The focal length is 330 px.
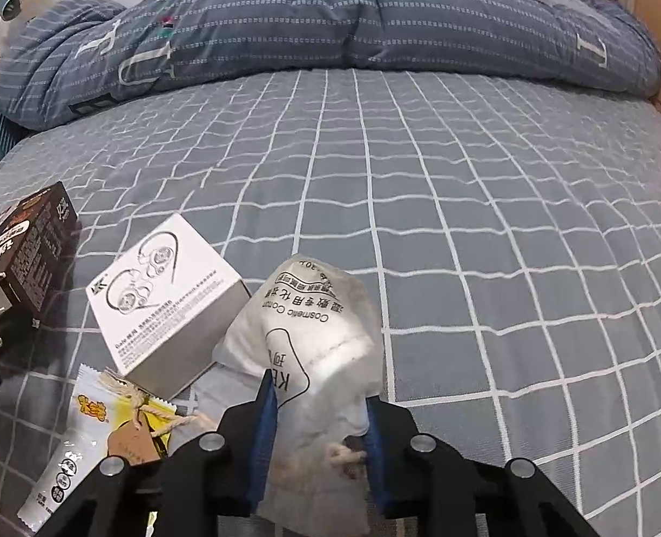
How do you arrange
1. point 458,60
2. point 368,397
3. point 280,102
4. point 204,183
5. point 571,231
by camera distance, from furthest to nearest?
point 458,60, point 280,102, point 204,183, point 571,231, point 368,397

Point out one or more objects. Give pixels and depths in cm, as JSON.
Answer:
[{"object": "grey checked bedsheet", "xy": [500, 216], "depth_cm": 22.4}, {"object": "white square cardboard earphone box", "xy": [166, 298], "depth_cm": 13.8}]

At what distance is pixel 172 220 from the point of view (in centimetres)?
16.9

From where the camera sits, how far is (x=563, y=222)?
0.22 metres

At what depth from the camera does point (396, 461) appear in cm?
6.7

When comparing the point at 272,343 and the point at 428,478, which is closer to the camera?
the point at 428,478

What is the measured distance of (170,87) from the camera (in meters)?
0.57

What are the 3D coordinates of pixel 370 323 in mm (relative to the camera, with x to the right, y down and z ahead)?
(14, 19, 114)

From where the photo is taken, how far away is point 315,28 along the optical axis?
48.2 cm

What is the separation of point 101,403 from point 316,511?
0.12 meters

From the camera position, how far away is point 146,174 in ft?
1.04

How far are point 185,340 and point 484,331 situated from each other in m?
0.15

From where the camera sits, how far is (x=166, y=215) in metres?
0.25

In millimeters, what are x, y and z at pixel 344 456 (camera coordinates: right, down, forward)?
(5, 57, 90)

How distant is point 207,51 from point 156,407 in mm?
630

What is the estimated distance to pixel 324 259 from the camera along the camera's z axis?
0.656 ft

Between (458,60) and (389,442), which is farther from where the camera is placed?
(458,60)

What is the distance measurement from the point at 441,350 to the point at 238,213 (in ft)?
0.55
